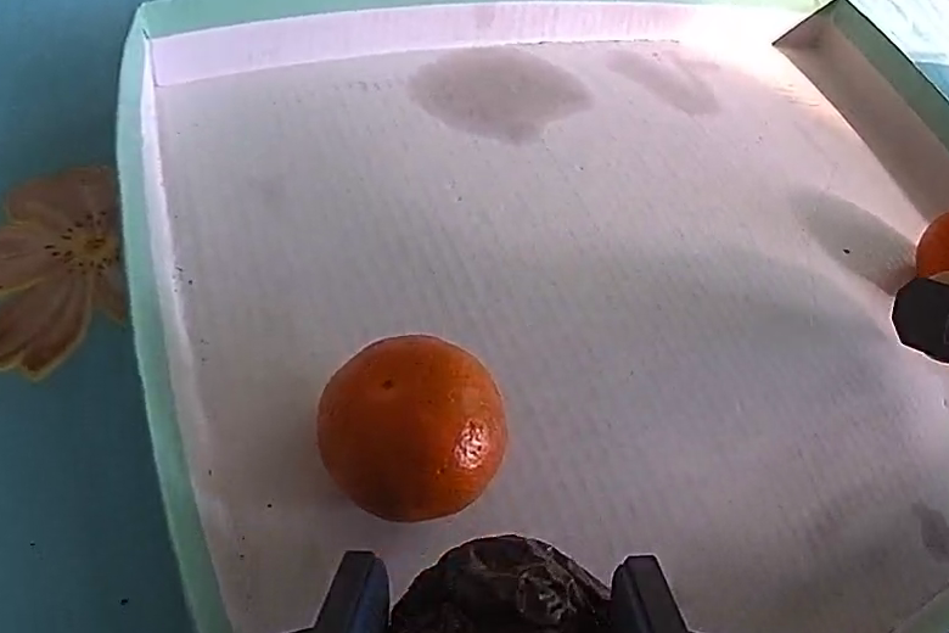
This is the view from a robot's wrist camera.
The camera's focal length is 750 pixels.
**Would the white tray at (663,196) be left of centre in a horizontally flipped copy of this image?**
yes

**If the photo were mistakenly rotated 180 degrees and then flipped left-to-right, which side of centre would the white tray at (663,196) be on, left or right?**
right

